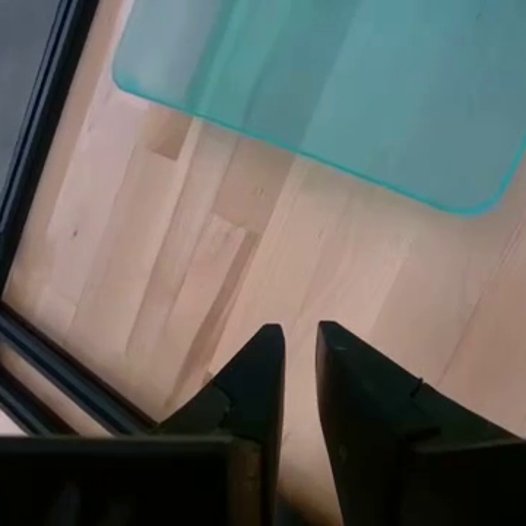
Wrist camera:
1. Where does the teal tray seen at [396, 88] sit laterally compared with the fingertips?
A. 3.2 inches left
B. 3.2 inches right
B
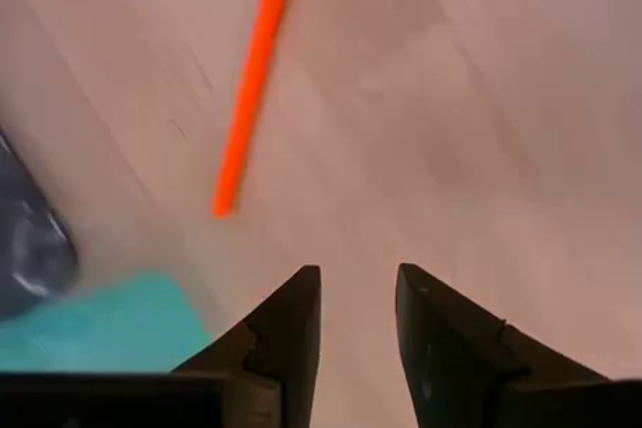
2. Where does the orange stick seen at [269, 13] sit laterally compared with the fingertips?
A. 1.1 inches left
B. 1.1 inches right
A
